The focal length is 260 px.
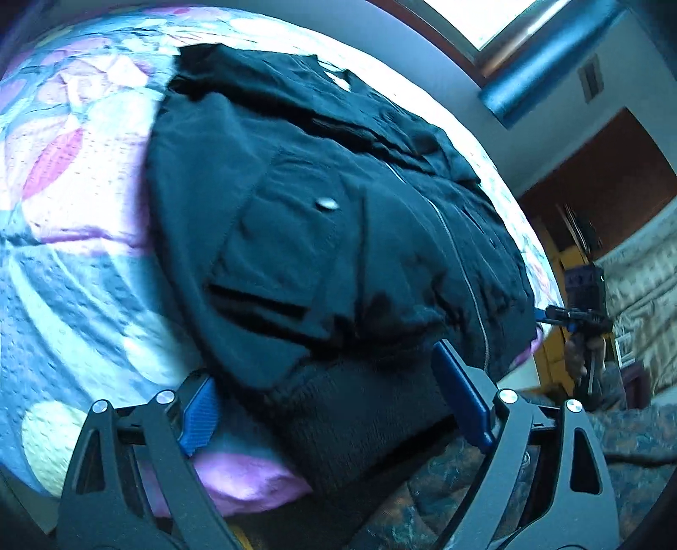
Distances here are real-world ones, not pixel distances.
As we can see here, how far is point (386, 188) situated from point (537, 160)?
2360 mm

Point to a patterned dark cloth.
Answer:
(613,440)

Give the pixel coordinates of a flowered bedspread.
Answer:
(76, 220)

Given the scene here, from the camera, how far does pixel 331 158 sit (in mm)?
210

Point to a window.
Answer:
[499, 25]

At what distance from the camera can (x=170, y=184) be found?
4.44 inches

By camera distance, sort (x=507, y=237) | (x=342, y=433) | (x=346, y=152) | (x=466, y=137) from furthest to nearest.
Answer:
(x=466, y=137), (x=507, y=237), (x=346, y=152), (x=342, y=433)

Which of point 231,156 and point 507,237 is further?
point 507,237

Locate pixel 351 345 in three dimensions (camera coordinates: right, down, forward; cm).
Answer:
(0.7, 3.7, 13.0)

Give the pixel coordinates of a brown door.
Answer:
[600,169]

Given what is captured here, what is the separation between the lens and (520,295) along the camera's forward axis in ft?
0.891

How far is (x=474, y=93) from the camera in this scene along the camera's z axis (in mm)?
982

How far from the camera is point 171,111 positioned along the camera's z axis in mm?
140

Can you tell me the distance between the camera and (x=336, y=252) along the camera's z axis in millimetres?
138

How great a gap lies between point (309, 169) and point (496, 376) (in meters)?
0.250

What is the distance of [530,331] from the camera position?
0.272 m

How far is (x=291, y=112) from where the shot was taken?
0.218 meters

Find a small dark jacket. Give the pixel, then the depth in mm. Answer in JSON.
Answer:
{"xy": [338, 220], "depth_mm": 151}

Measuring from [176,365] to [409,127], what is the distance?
0.430m

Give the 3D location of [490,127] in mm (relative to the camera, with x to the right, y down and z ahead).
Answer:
(948, -910, 1217)

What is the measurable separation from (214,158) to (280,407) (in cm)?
14.8

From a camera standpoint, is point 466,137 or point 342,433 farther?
point 466,137
